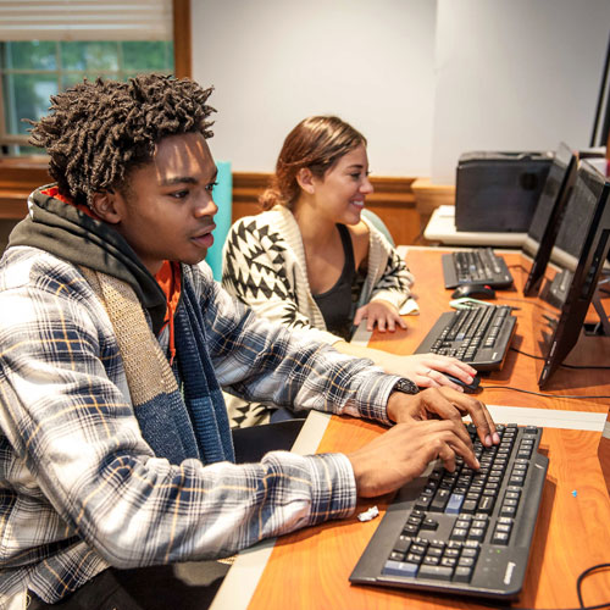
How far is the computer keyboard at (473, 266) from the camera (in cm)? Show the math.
Endpoints: (442, 270), (509, 271)
Actual span ~ 21.1 cm
Apparent span = sqrt((509 - 442)**2 + (271 - 270)**2) = 67 px
Focal length ~ 700 px
Depth = focal length * actual span / apparent span = 700 * 21.1 / 67 = 220.4 cm
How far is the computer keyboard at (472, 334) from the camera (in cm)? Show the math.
Endpoints: (421, 341), (511, 341)
Actual span ~ 19.6 cm
Apparent span = 511 - 421 = 90 px
Depth = focal length * actual span / apparent span = 700 * 19.6 / 90 = 152.4 cm
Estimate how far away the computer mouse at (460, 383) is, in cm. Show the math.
Endpoints: (444, 375), (479, 377)
Actual span ~ 6.6 cm
Apparent span = sqrt((479 - 444)**2 + (377 - 375)**2) = 35 px
Depth = focal length * actual span / apparent span = 700 * 6.6 / 35 = 132.0 cm
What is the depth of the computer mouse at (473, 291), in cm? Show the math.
Endpoints: (453, 291), (495, 292)
Actual span ~ 11.9 cm
Apparent span = sqrt((495 - 453)**2 + (292 - 291)**2) = 42 px
Depth = focal length * actual span / apparent span = 700 * 11.9 / 42 = 198.3 cm
